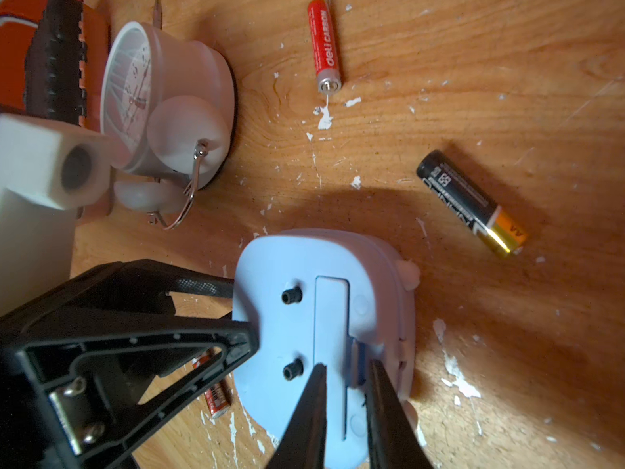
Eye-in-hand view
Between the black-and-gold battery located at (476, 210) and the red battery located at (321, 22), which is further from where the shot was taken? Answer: red battery
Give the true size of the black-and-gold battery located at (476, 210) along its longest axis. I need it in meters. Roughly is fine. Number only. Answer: 0.05
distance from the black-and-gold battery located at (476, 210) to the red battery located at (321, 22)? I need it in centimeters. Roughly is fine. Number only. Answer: 13
